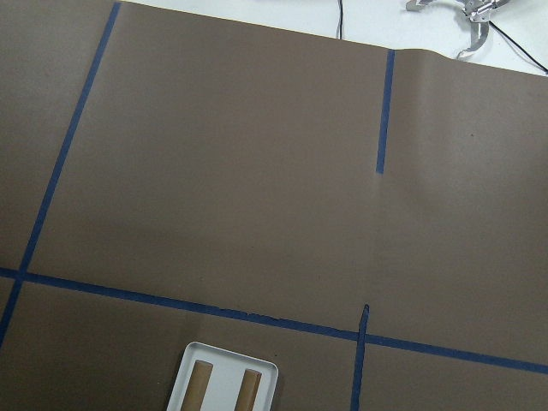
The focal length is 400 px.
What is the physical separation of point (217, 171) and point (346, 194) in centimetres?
16.8

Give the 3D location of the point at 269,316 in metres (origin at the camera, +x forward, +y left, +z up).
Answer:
(0.462, 0.006, -0.126)

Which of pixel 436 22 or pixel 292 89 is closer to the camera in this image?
pixel 292 89

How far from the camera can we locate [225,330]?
0.46 metres

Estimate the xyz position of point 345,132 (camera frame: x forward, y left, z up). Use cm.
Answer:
(53.2, -9.5, 10.1)

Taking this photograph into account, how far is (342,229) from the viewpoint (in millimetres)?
495

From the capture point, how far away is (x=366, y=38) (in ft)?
2.29

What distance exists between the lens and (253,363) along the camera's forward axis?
44.6cm

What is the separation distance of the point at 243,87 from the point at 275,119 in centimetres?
6.4

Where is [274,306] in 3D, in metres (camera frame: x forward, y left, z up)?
(0.465, 0.000, -0.116)

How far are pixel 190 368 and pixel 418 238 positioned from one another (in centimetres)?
31.1

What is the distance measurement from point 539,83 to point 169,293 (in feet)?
1.91

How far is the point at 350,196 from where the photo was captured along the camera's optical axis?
50.7 cm

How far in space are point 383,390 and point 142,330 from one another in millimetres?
279

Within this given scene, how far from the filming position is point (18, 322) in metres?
0.45

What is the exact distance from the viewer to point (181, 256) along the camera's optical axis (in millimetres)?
477

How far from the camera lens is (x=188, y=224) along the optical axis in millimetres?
488

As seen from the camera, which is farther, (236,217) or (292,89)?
(292,89)

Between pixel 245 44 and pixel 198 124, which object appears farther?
pixel 245 44

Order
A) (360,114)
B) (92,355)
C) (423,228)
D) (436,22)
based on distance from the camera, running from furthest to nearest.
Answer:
(436,22) > (360,114) > (423,228) > (92,355)

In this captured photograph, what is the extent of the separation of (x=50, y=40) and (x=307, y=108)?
369 mm

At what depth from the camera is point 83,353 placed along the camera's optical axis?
442 mm

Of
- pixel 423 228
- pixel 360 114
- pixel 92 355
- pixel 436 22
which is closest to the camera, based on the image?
pixel 92 355
